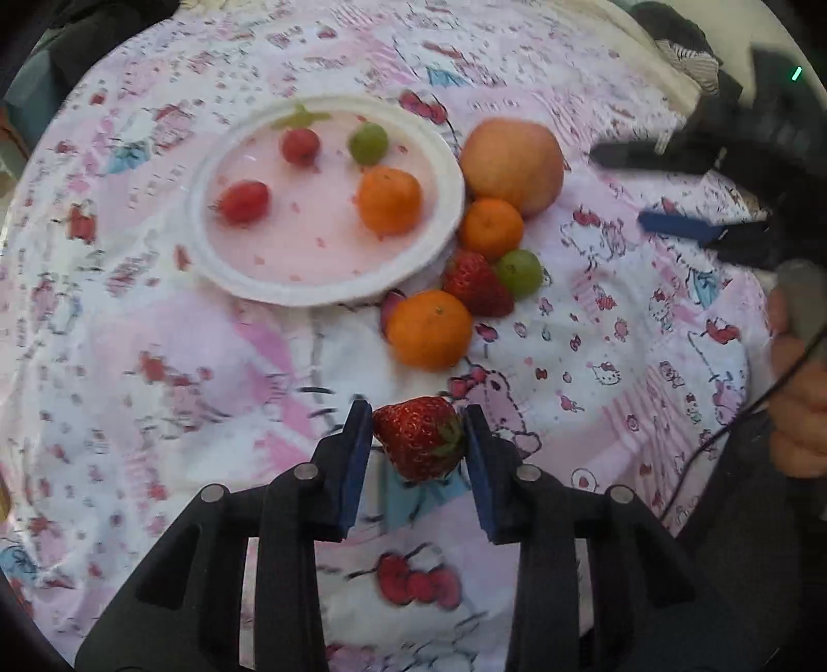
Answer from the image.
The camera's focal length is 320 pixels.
Query: Is the x-value of the small red tomato at column 245, row 201 larger than that of the orange at column 429, row 327 in the image?
Result: no
Query: For someone facing the camera, would it be right to tell them the small red tomato at column 245, row 201 is on their left compared to the orange at column 429, row 327?
Result: no
